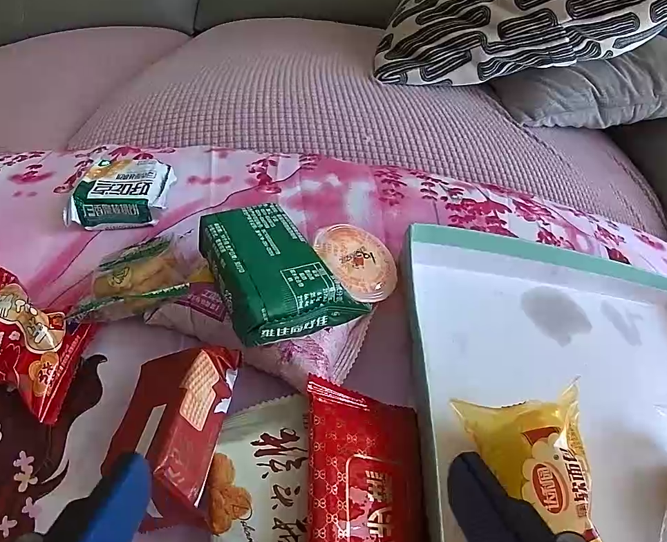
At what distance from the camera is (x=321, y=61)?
492 millimetres

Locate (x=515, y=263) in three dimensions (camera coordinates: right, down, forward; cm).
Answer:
(12.1, -0.9, 26.7)

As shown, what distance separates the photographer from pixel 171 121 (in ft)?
1.267

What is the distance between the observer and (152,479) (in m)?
0.118

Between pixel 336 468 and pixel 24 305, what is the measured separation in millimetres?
157

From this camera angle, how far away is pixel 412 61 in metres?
0.455

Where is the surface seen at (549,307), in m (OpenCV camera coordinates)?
(0.146, 0.020, 0.260)

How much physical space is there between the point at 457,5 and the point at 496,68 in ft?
0.295

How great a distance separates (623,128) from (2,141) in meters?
0.831

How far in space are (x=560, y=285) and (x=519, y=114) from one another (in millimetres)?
266

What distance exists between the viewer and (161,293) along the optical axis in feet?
0.597

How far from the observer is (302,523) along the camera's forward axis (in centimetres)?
13.9

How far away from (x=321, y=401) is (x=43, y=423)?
13.7 centimetres

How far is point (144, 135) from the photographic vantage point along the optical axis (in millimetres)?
376

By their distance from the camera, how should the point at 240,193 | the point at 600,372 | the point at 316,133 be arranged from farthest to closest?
the point at 316,133 → the point at 240,193 → the point at 600,372

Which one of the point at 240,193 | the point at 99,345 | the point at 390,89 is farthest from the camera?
the point at 390,89

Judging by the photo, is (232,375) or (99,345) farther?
(99,345)

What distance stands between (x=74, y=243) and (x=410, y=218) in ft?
0.762

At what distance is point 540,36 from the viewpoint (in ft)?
1.245

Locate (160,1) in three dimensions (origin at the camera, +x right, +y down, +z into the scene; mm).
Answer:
(-343, -598, 721)

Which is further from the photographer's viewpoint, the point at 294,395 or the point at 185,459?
the point at 294,395

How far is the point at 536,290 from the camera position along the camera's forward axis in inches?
10.59

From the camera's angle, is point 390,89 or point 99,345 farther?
point 390,89
